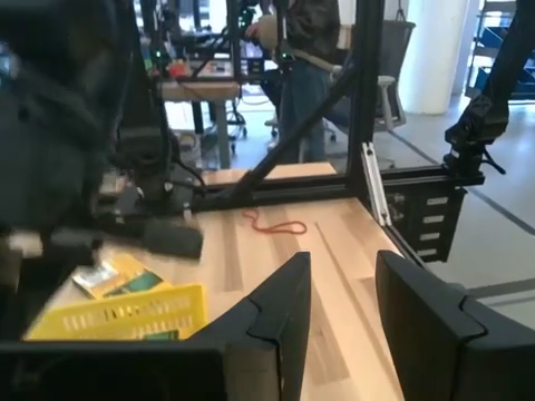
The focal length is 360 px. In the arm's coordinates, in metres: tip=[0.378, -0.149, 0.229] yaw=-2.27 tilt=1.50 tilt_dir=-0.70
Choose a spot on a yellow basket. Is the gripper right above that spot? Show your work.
Yellow basket: at (159, 313)
Where the gripper would land: below the picture
Gap right in the picture: about -0.167 m
Gap up in the picture: about 0.199 m
Picture right, in the arm's axes = (cos(yaw), sin(yaw)) = (cos(-2.27), sin(-2.27)) = (-0.644, -0.765)
Picture up, in the arm's axes = (-sin(yaw), cos(yaw)) = (0.765, -0.644)
Move = gap right * picture right + gap up * picture up = -0.167 * (-0.644, -0.765) + 0.199 * (0.765, -0.644) = (0.260, 0.000) m
New position = tip + move = (0.378, -0.149) + (0.260, 0.000) = (0.638, -0.149) m
Length of the move = sqrt(0.260^2 + 0.000^2) = 0.260 m
Lined up (within 0.02 m)? 0.260 >= 0.02, so no
